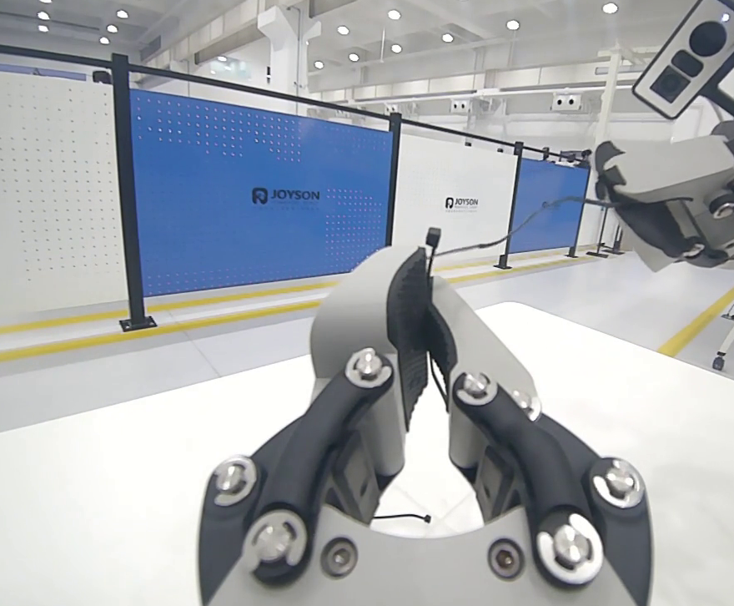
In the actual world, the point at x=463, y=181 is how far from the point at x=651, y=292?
About 69.8 in
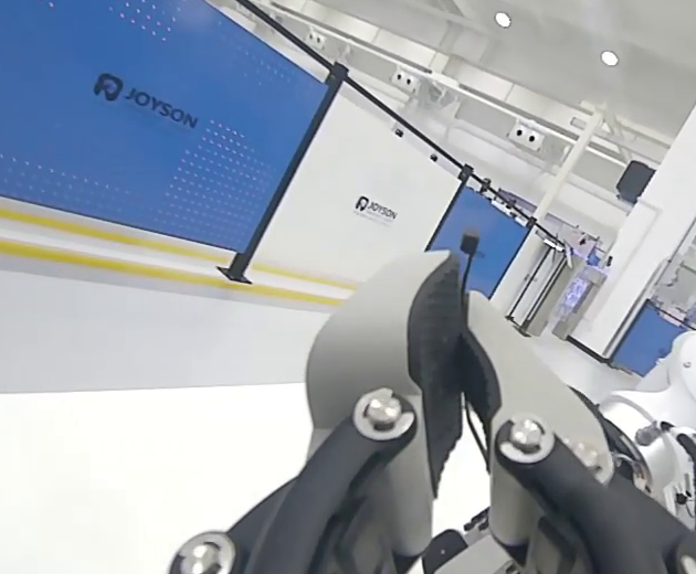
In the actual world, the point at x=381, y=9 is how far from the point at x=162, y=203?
About 177.7 in
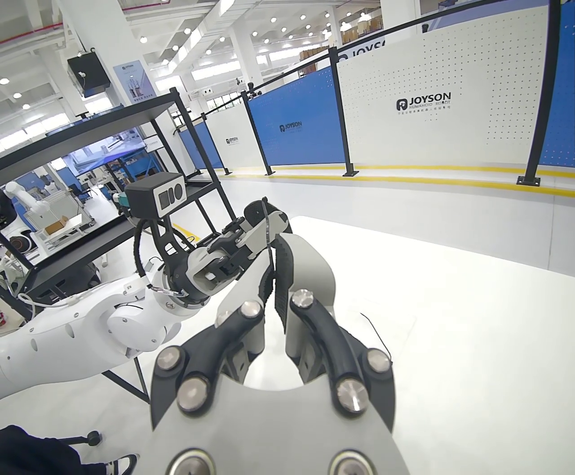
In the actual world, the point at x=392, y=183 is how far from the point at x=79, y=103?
About 204.4 in
